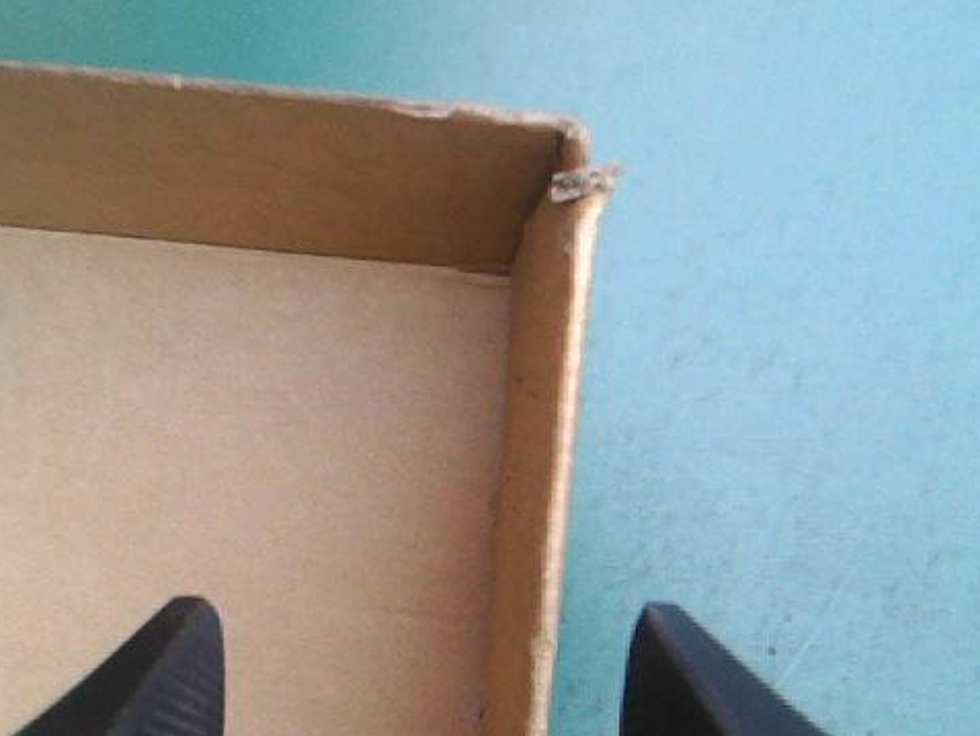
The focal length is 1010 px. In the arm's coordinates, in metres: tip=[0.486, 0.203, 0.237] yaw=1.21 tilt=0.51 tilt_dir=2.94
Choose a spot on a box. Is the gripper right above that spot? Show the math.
Box: pixel (124, 341)
Going straight down, the gripper lands at: (462, 606)
Gap right in the picture ≈ -0.093 m
Gap up in the picture ≈ 0.070 m
Picture right, in the arm's axes = (cos(yaw), sin(yaw)) = (cos(1.21), sin(1.21)) = (0.353, 0.936)
Picture up, in the arm's axes = (-sin(yaw), cos(yaw)) = (-0.936, 0.353)
Move = gap right × picture right + gap up × picture up = -0.093 × (0.353, 0.936) + 0.070 × (-0.936, 0.353) = (-0.098, -0.062) m
Target = tip + move = (0.486, 0.203) + (-0.098, -0.062) = (0.388, 0.141) m
Distance to move = √((-0.098)² + (-0.062)²) = 0.116 m
Lined up (within 0.02 m)? 0.116 ≥ 0.02, so no
